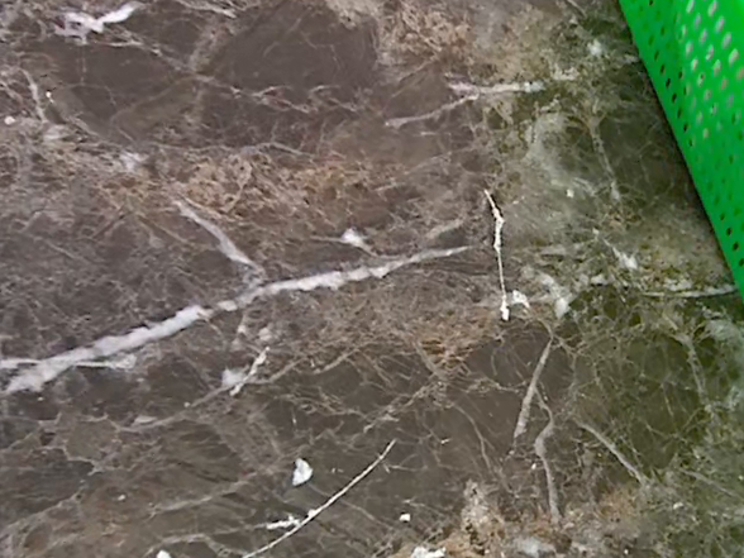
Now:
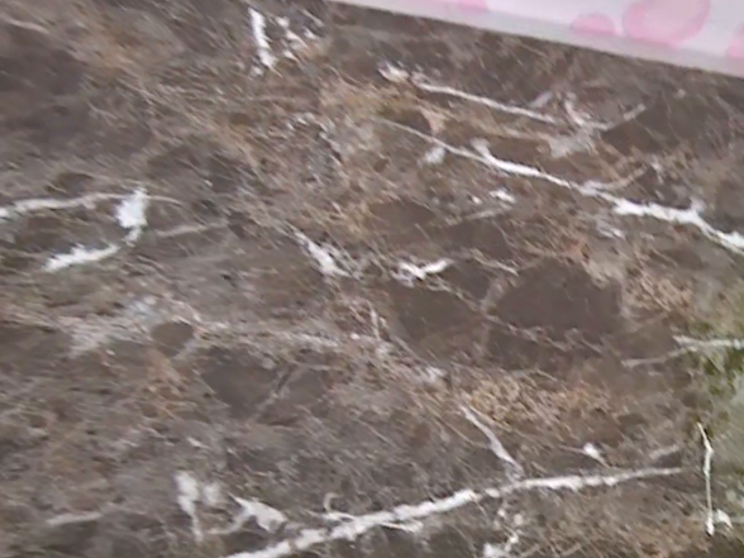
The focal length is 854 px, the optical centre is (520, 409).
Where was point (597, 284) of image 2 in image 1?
[346, 23]
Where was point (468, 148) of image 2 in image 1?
out of view
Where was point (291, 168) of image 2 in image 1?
out of view
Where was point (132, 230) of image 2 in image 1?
out of view
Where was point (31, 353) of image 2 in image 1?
out of view
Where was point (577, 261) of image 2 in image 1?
out of view
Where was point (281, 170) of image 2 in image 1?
out of view
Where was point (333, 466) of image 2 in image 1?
out of view
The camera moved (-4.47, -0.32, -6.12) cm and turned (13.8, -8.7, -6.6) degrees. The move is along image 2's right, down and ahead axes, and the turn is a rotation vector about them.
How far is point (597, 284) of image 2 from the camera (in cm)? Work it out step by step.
Match in image 1: (346, 23)
Lens distortion: small, but non-square pixels can throw off triangulation
Depth by eye ≈ 45.3 cm
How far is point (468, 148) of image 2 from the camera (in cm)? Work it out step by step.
Match in image 1: out of view, so can't triangulate
Depth by eye ≈ 46.7 cm
